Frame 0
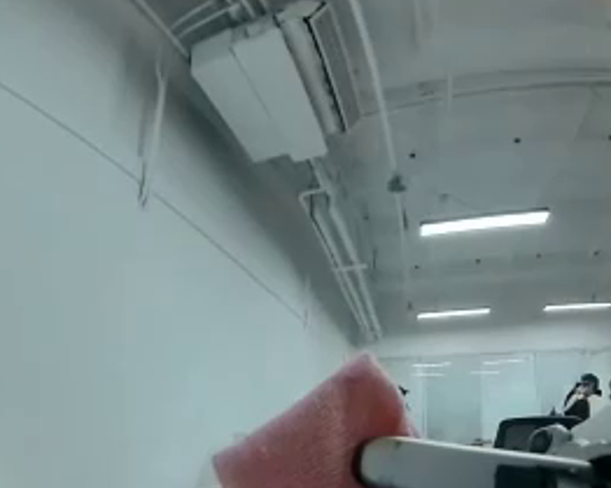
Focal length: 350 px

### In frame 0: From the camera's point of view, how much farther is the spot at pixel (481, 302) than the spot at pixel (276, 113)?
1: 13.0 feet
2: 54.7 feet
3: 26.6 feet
1

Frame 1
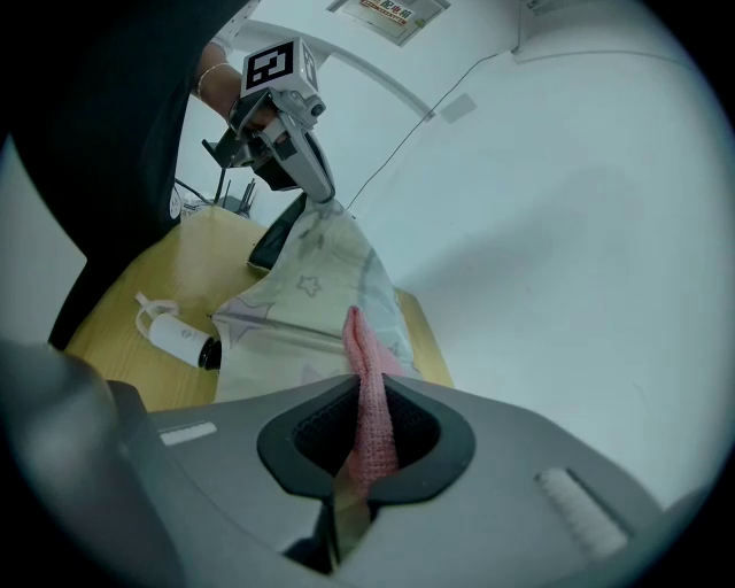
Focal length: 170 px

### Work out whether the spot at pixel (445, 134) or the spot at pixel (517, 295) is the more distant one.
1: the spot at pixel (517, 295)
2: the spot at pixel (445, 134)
2

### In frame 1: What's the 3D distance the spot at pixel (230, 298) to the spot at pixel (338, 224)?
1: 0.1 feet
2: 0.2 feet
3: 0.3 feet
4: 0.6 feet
4

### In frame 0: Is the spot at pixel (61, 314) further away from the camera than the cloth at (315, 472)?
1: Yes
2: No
1

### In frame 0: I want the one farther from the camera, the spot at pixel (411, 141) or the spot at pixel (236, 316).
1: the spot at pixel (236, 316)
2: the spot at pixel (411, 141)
2

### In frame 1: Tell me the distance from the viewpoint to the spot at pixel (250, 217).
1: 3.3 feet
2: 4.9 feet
1

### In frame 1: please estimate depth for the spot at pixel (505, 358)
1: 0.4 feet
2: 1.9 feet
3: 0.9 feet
3

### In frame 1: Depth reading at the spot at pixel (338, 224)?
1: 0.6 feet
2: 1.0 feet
1

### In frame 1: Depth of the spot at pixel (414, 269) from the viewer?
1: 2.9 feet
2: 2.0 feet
2

